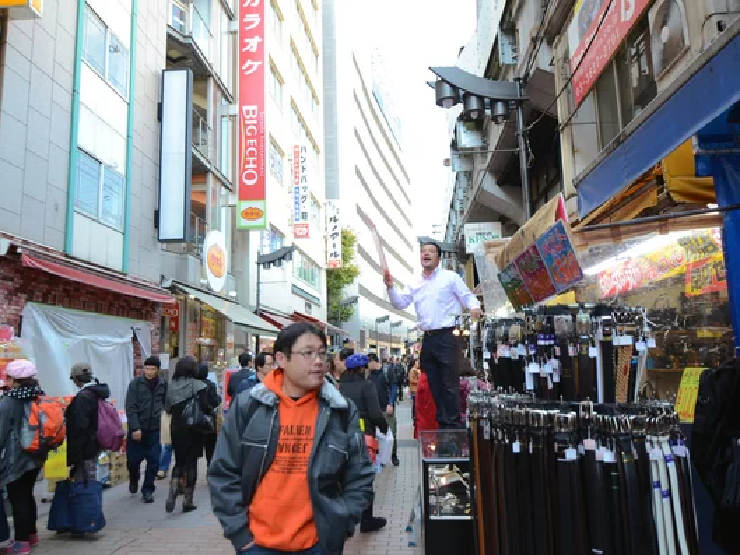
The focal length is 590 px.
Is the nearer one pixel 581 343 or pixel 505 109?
pixel 581 343

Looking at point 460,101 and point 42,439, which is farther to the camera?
point 460,101

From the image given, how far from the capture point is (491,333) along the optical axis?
4.72 meters

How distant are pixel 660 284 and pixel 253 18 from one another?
18.6 m

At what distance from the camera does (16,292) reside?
9.32 metres

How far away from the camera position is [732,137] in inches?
186

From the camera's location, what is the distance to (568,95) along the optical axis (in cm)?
924

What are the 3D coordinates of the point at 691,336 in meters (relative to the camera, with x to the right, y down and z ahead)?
(3.29, 0.60, 6.02)

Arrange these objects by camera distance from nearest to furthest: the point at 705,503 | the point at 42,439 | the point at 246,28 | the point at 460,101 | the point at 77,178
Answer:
the point at 705,503 → the point at 42,439 → the point at 460,101 → the point at 77,178 → the point at 246,28

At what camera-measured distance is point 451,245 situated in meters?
26.2

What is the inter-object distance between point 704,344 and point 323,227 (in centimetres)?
3364

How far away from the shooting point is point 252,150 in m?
20.1

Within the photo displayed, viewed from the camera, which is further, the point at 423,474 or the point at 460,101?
the point at 460,101

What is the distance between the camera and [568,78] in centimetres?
846

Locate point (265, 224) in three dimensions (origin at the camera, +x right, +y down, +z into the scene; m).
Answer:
(-3.45, -1.75, 19.36)

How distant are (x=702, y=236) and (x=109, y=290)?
947cm

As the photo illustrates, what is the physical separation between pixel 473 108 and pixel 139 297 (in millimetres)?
7547

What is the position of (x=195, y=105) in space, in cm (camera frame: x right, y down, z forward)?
(-576, -567, 1940)

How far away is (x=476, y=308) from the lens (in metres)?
4.69

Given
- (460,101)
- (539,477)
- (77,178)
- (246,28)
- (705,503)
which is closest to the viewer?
(539,477)

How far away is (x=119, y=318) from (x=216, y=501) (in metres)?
10.8

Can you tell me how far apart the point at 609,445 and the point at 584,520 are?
1.34ft

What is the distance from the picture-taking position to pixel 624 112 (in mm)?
7520
